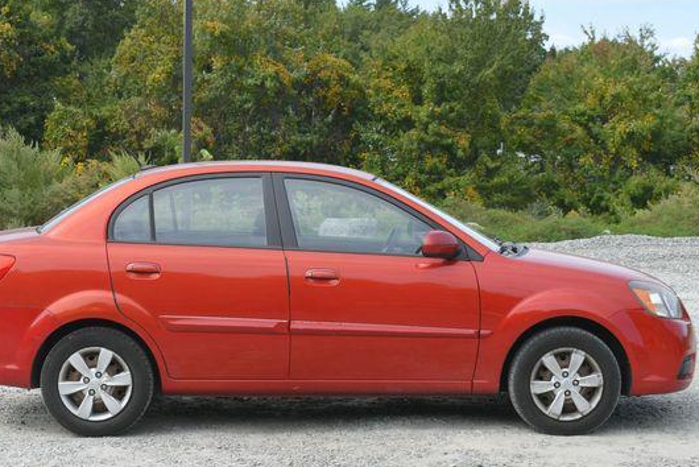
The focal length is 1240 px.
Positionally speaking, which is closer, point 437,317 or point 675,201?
point 437,317

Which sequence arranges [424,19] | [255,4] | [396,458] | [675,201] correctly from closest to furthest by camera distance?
1. [396,458]
2. [675,201]
3. [255,4]
4. [424,19]

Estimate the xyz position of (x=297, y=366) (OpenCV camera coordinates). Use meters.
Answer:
(-0.30, 0.77, 7.13)

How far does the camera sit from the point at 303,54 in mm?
40551

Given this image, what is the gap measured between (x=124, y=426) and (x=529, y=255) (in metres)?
2.60

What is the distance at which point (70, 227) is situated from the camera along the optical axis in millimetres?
7227

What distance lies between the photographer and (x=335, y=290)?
7.11 metres

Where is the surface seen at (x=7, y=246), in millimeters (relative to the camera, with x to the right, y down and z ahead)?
(-1992, 73, 7156)

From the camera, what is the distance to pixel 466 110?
144ft

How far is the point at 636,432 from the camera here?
24.3ft

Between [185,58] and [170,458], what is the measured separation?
46.2ft

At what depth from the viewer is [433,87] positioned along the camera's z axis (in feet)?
142

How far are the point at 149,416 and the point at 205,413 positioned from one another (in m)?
0.36

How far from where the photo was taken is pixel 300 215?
24.0 feet

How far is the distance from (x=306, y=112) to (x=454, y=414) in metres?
34.1

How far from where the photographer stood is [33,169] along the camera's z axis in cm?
2027

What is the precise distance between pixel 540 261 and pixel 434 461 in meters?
1.47

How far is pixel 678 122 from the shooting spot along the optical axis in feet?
141

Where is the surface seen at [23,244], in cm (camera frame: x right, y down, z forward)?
(-190, 7, 715)

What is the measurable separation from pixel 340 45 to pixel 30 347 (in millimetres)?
47178

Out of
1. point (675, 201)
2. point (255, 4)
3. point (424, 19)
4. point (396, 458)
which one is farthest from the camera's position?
point (424, 19)

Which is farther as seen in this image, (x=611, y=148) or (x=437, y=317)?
(x=611, y=148)

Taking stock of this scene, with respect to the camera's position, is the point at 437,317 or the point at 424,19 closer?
the point at 437,317
